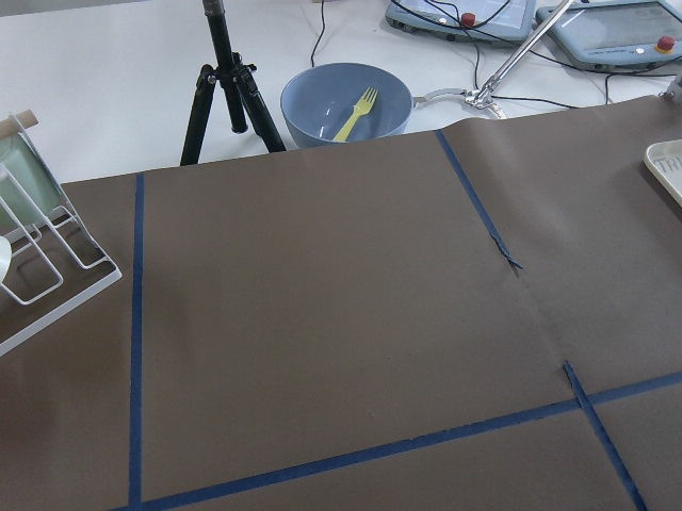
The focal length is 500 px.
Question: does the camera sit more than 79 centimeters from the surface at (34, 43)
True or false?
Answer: true

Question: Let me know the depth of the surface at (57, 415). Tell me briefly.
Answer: Roughly 44.2 centimeters from the viewpoint.

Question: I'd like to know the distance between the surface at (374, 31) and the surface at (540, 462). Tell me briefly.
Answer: Estimated: 89.4 centimeters.

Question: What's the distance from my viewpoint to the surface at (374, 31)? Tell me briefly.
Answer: It's about 103.1 centimeters away.

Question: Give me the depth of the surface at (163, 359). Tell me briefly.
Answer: Maybe 47.6 centimeters.

